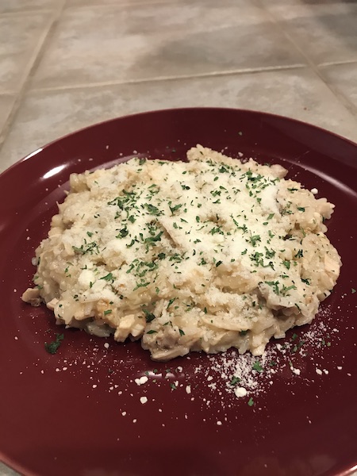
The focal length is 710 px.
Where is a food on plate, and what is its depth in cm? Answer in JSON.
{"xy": [187, 255], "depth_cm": 43.6}
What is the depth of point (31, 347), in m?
0.43
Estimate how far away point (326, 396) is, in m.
0.40
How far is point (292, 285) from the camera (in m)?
0.43
